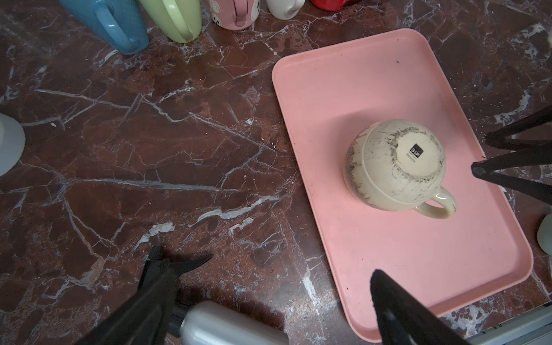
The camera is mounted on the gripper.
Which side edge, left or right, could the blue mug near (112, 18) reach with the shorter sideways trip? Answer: left
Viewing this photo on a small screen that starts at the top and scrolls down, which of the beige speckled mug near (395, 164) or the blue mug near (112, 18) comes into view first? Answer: the blue mug
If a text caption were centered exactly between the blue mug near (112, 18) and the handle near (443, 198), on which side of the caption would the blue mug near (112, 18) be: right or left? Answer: left
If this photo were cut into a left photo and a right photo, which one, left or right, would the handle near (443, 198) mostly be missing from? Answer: left
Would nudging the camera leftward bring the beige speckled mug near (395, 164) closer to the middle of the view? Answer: no
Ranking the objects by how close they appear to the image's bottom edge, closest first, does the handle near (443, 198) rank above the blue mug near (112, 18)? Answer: yes
